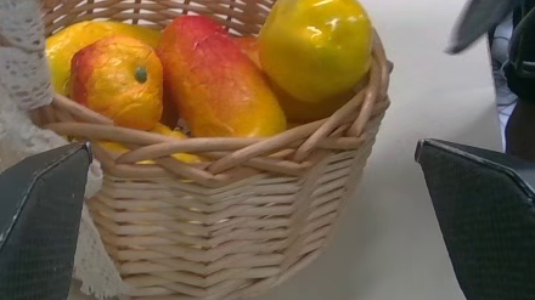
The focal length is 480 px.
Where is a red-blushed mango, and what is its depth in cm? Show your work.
Position in the image: (218, 77)
Edges: (172, 102), (254, 62)
Span in pixels = √((254 - 172)² + (102 - 62)²) = 91 px
Real span ≈ 4.6 cm
Depth = focal length × real span / span in pixels = 480 × 4.6 / 91 = 24.3 cm
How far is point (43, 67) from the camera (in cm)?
16.2
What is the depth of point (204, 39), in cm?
25.0
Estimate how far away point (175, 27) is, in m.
0.263
